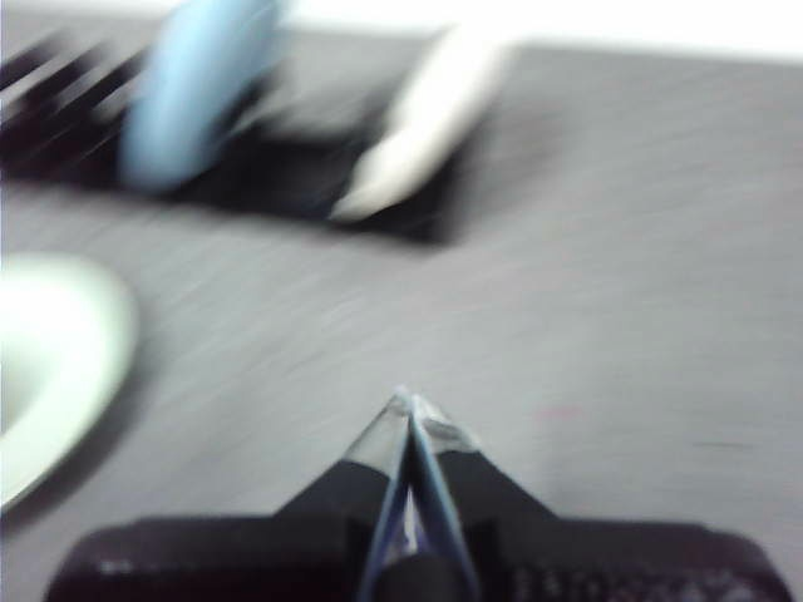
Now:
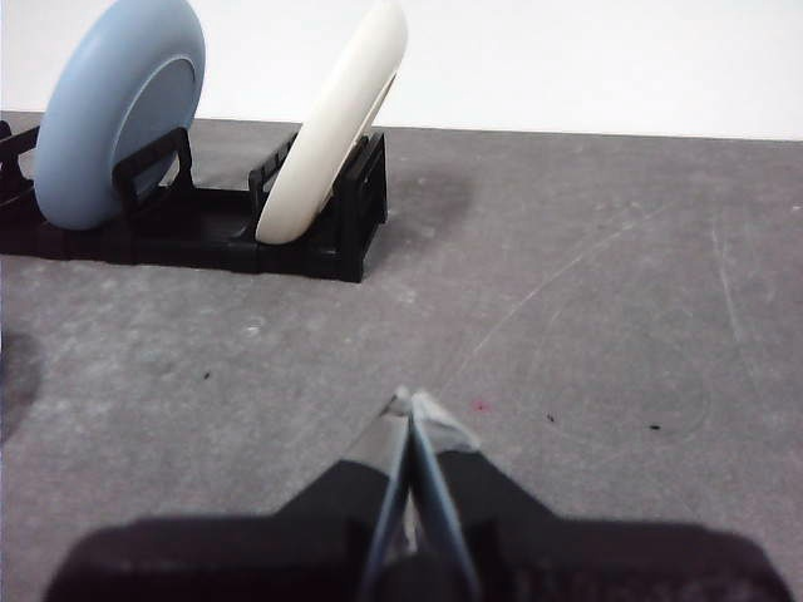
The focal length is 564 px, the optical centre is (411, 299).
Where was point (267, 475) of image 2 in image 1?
hidden
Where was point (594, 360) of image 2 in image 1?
[695, 362]
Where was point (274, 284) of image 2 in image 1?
[368, 244]
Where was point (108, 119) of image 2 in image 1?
[209, 77]
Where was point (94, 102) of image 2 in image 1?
[197, 63]
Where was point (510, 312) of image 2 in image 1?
[609, 296]
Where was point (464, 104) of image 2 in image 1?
[573, 10]
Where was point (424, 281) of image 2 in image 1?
[520, 250]
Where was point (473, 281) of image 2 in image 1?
[572, 253]
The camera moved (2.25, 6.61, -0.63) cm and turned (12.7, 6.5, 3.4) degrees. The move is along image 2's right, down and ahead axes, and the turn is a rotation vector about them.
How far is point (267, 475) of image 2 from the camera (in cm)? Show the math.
Same point in image 1: hidden, so can't triangulate
Estimated depth ≈ 27.0 cm
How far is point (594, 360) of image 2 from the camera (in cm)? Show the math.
Same point in image 1: (695, 362)
Lens distortion: small
Corrected for the turn = (695, 362) rotated by (-12.7, -6.5, -3.4) degrees = (636, 472)
Parallax in y = 472 - 360 = 112 px
Pixels from centre = 472 - 299 = 173 px
Depth = (focal length · move down - pixels from centre · move ahead) / parallax = (564 · 6.61 - 173 · (-0.63)) / 112 = (3728.04 - (-108.99)) / 112 = 3837.03 / 112 = 34.3 cm
